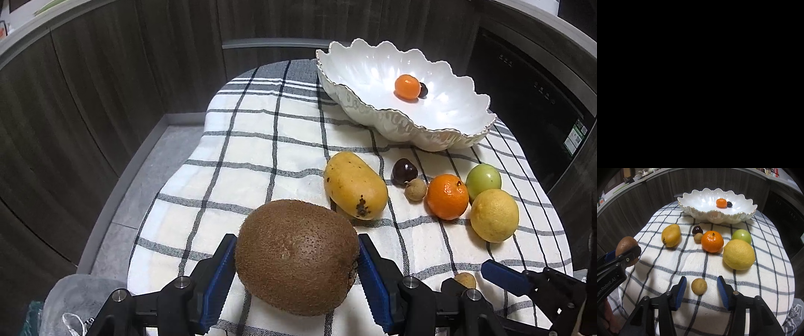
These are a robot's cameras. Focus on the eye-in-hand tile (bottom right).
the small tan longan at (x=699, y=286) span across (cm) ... 2.5
